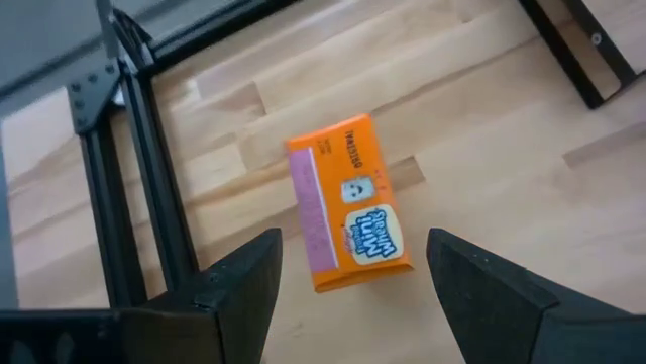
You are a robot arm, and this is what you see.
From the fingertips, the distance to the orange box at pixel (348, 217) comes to 3.0 cm.
